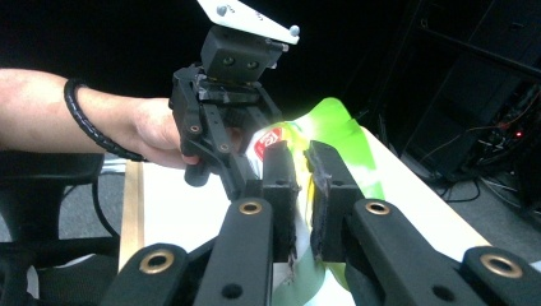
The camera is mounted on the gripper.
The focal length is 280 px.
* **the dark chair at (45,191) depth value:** 16.9 in
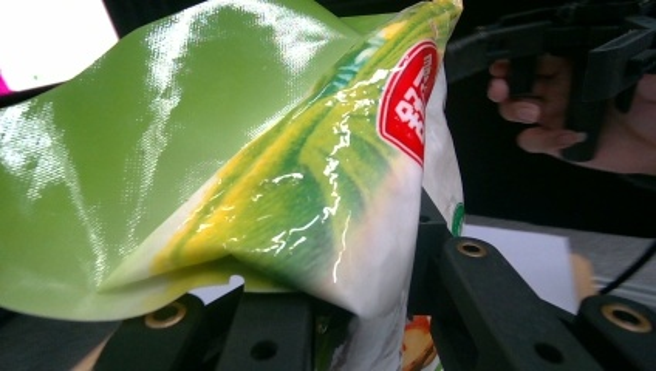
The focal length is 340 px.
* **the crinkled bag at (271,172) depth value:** 2.7 in
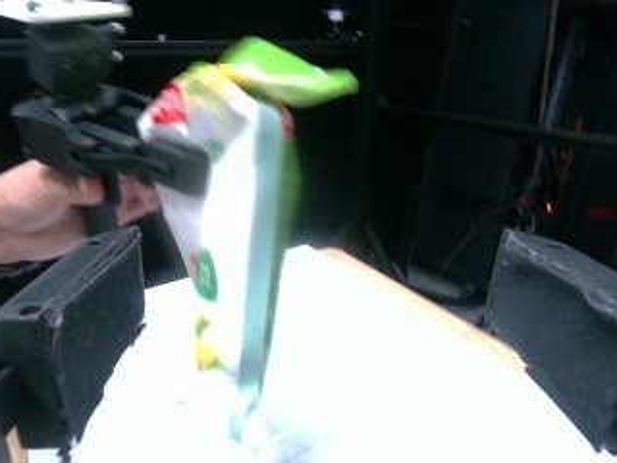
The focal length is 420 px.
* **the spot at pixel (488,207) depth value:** 63.0 in
